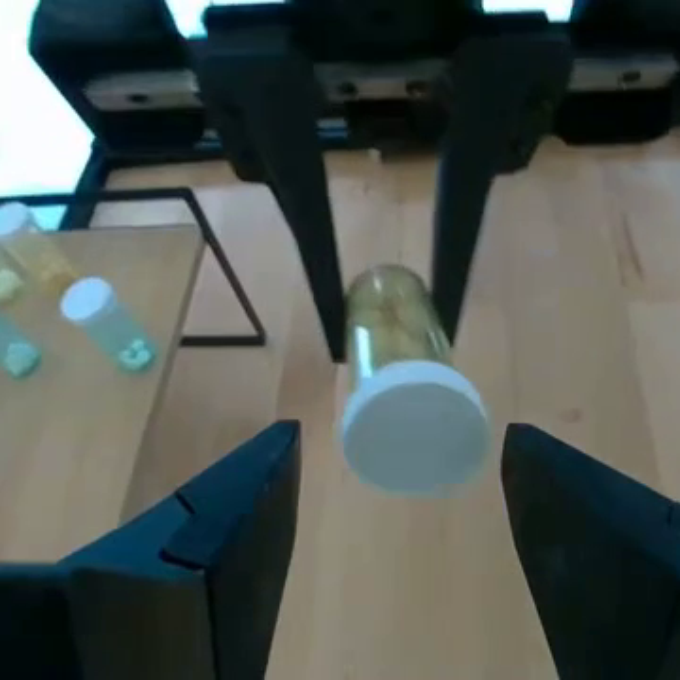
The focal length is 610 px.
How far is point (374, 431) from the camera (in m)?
0.110
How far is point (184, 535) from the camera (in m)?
0.064
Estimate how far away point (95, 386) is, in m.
0.360
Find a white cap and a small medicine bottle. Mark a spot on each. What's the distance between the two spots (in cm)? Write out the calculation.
White cap: pixel (412, 422), depth ≈ 11.0 cm
Small medicine bottle: pixel (89, 305), depth ≈ 31.4 cm
Offset across the image ≈ 14.9 cm
Depth offset = 31.4 - 11.0 = 20.4 cm
Distance = sqrt(offset across the image^2 + depth offset^2) = sqrt(14.9^2 + 20.4^2) = 25.3 cm
